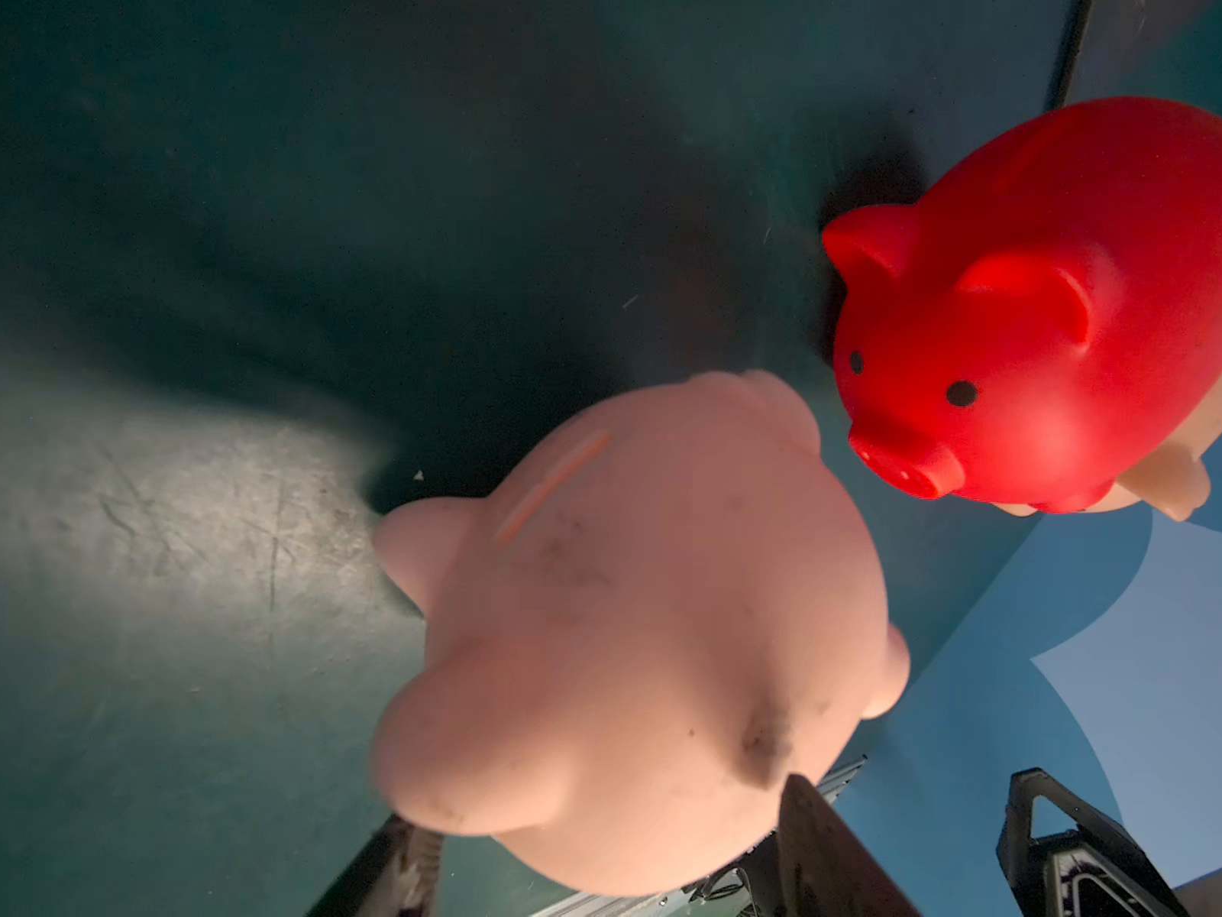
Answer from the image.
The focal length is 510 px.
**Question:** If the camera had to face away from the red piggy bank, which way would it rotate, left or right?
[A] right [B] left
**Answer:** B

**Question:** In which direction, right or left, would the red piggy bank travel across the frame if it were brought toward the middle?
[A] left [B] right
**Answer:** A

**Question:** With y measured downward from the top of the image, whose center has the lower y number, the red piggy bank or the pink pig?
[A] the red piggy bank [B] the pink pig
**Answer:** A

